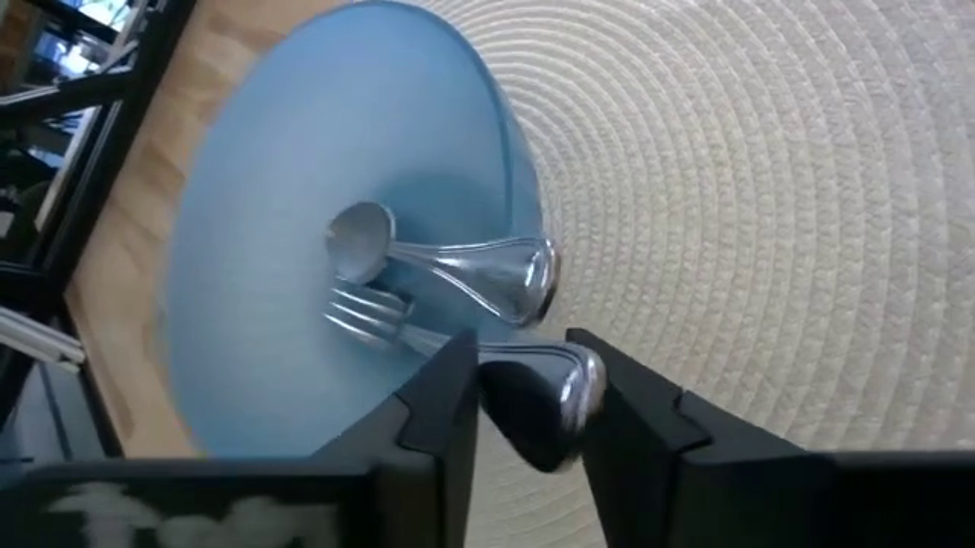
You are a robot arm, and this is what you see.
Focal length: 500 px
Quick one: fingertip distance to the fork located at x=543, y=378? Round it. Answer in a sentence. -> The Euclidean distance from the gripper fingertips to the fork located at x=543, y=378 is 1 in.
